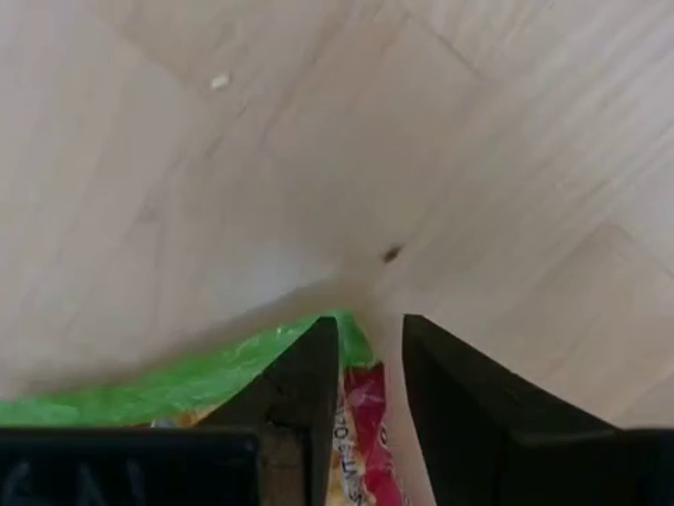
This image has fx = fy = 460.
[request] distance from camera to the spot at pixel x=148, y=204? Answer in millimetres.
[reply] 116
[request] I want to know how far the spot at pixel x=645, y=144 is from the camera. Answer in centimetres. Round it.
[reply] 11
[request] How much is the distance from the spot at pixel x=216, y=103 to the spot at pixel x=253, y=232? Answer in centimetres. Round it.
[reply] 3
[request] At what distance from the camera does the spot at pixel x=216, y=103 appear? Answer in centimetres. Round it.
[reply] 11
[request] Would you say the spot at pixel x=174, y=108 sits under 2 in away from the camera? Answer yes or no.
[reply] no
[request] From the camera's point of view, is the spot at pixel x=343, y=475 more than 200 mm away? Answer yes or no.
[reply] no
